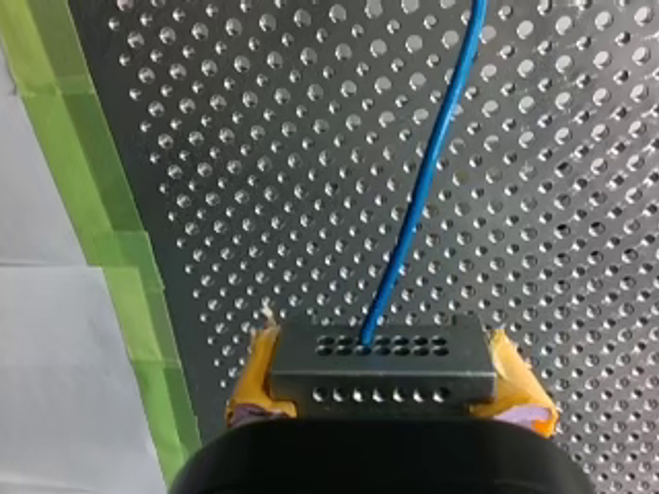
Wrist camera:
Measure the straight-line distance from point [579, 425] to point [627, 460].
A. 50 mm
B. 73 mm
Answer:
A.
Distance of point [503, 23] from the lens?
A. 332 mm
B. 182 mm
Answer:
A.
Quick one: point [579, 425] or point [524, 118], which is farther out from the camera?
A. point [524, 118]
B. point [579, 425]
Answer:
B.
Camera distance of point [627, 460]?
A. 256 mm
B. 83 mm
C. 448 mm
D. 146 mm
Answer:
C.
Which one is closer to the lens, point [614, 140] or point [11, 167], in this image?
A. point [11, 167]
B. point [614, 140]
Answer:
B.
